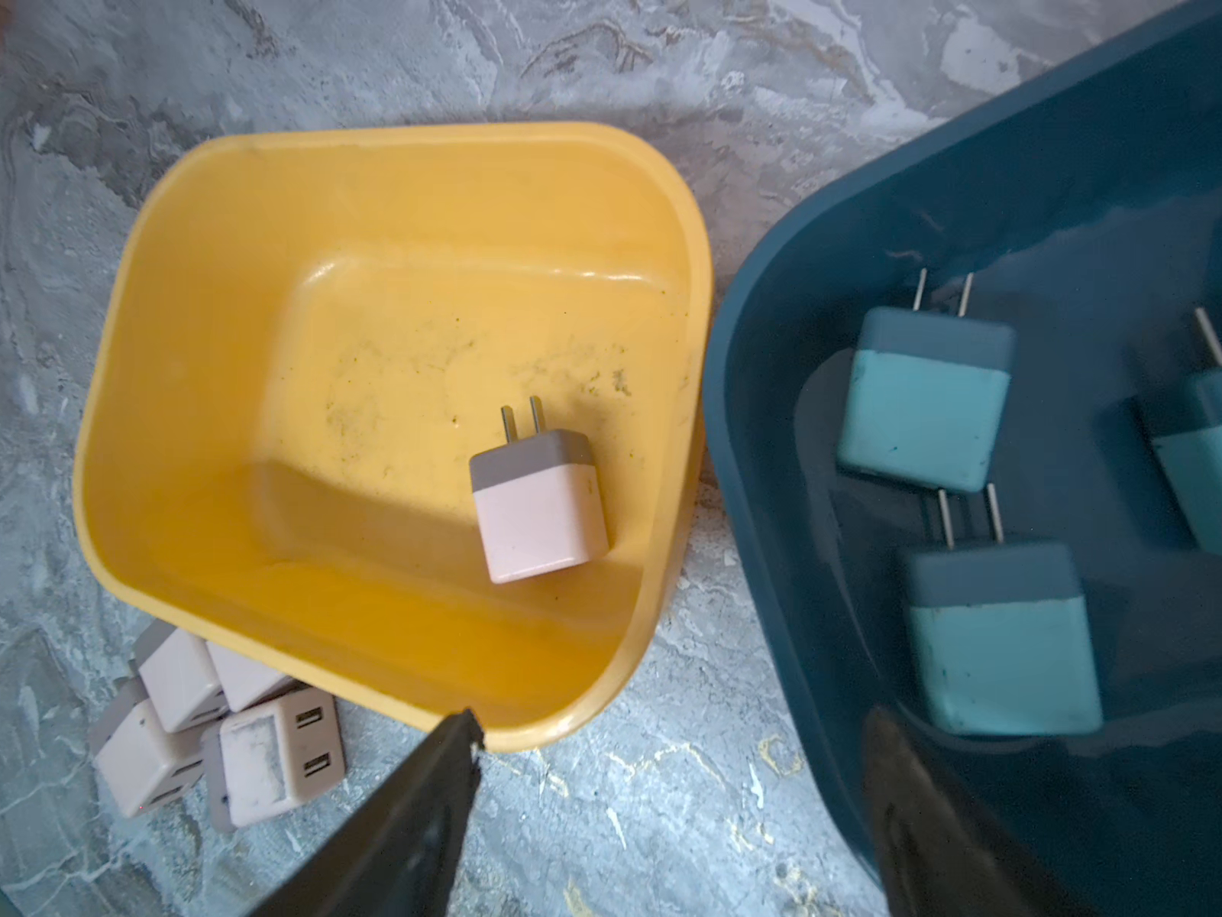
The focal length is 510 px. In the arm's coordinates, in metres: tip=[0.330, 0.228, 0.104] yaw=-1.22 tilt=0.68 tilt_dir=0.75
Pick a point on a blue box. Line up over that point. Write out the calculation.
Blue box: pixel (1081, 173)
Where the gripper would land: (761, 650)
Offset right in the image: about 0.097 m
Offset up in the image: about 0.133 m
Image right, in the arm's axes = (cos(yaw), sin(yaw)) = (cos(-1.22), sin(-1.22)) = (0.344, -0.939)
Image up, in the arm's axes = (-sin(yaw), cos(yaw)) = (0.939, 0.344)
Move = offset right * image right + offset up * image up = 0.097 * (0.344, -0.939) + 0.133 * (0.939, 0.344) = (0.158, -0.045) m
New position = tip + move = (0.330, 0.228) + (0.158, -0.045) = (0.488, 0.183) m
Length of the move = sqrt(0.158^2 + (-0.045)^2) = 0.164 m
Lined up already (within 0.02 m)? 0.164 >= 0.02, so no
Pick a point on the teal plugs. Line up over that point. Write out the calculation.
Teal plugs: pixel (925, 422)
Where the gripper would land: (761, 650)
Offset right in the image: about 0.054 m
Offset up in the image: about 0.068 m
Image right, in the arm's axes = (cos(yaw), sin(yaw)) = (cos(-1.22), sin(-1.22)) = (0.344, -0.939)
Image up, in the arm's axes = (-sin(yaw), cos(yaw)) = (0.939, 0.344)
Move = offset right * image right + offset up * image up = 0.054 * (0.344, -0.939) + 0.068 * (0.939, 0.344) = (0.082, -0.027) m
New position = tip + move = (0.330, 0.228) + (0.082, -0.027) = (0.412, 0.201) m
Length of the move = sqrt(0.082^2 + (-0.027)^2) = 0.086 m
Lined up already (within 0.02 m)? 0.086 >= 0.02, so no
